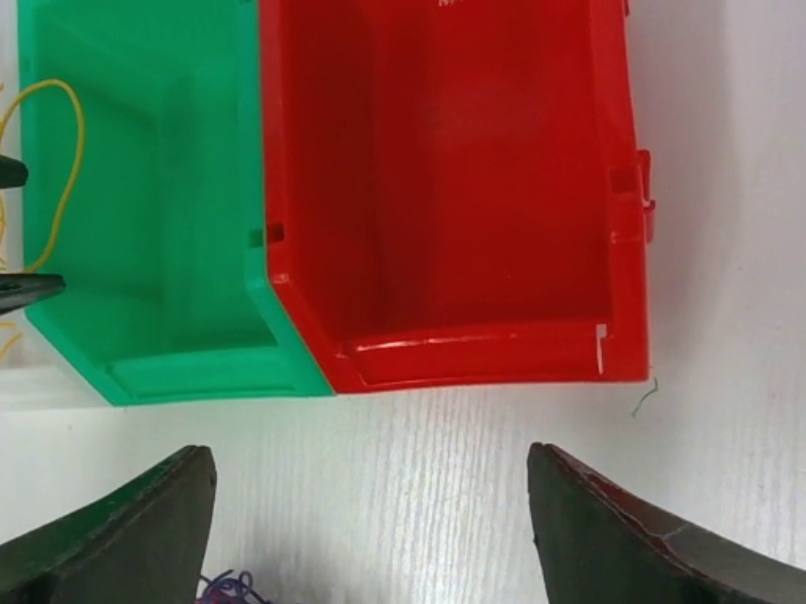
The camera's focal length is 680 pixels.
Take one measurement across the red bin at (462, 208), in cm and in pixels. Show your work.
True span ≈ 12.2 cm
Opposite edges: (267, 197), (647, 185)
Span in the image = √((647 - 267)² + (197 - 185)²) = 380 px
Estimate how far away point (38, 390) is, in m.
0.34
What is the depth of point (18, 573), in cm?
7.9
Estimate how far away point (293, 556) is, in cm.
32.1
